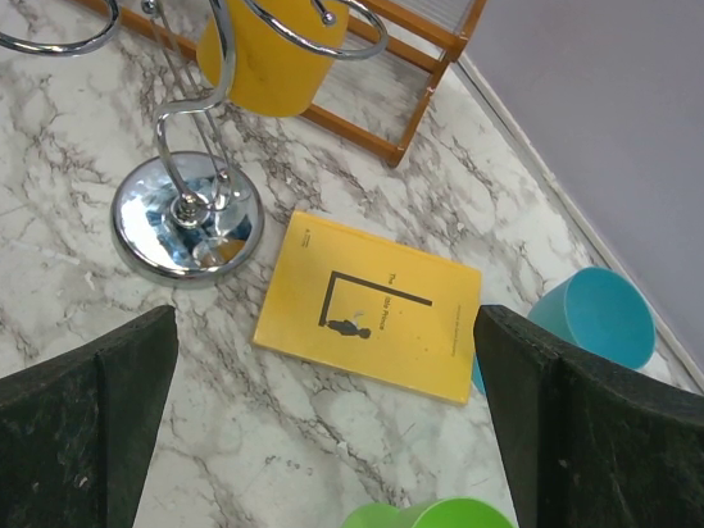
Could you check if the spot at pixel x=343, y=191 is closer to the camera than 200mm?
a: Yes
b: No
b
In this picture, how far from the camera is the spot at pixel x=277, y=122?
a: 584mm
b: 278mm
a
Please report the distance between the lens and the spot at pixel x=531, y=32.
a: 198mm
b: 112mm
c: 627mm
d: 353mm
c
